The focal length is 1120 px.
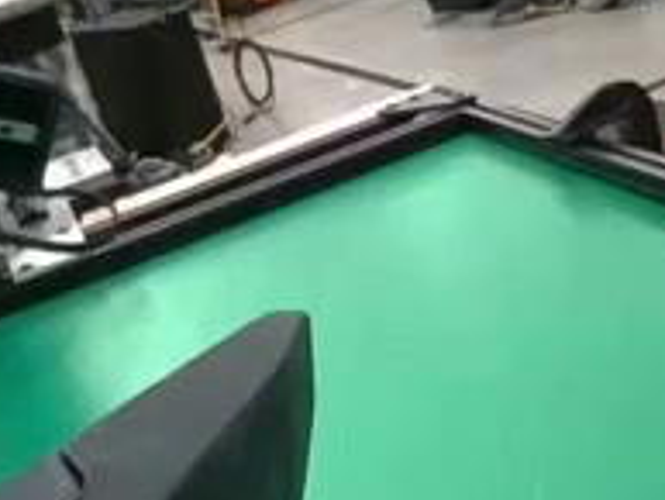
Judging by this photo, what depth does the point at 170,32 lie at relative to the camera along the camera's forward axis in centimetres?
308.7

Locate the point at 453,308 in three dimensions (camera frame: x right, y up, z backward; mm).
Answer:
(58, -27, -525)

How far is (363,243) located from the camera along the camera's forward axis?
2.031 ft

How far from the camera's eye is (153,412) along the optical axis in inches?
3.25

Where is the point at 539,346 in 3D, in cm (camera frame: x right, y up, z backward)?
(8.9, -4.1, -47.3)

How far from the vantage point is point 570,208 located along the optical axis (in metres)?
0.590

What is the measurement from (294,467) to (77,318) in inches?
21.63

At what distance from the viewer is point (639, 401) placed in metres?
0.418

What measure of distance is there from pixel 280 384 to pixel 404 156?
2.147ft

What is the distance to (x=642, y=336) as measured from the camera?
46.0cm

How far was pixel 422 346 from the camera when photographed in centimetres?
50.0

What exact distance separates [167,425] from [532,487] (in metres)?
0.327

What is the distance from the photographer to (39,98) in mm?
628

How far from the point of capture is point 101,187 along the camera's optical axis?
30.10 inches

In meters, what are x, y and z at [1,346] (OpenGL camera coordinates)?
(-0.176, -0.051, -0.627)
